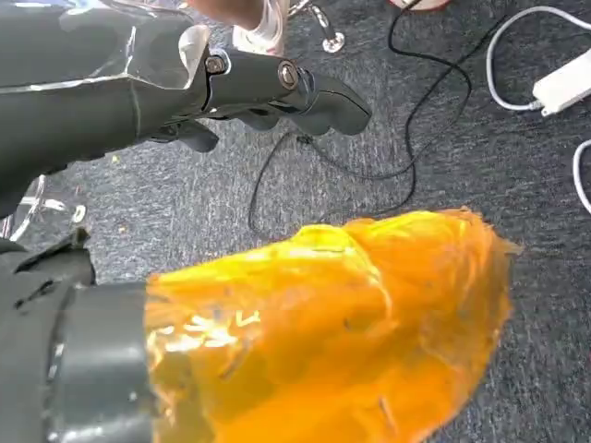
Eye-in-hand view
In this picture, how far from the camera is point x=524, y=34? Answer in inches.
26.6 in

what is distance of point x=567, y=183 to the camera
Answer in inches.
22.7 in

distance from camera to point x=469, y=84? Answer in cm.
67.8 cm

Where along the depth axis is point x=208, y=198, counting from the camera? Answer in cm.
79.8 cm

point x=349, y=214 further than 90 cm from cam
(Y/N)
N

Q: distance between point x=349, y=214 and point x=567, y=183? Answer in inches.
11.8 in

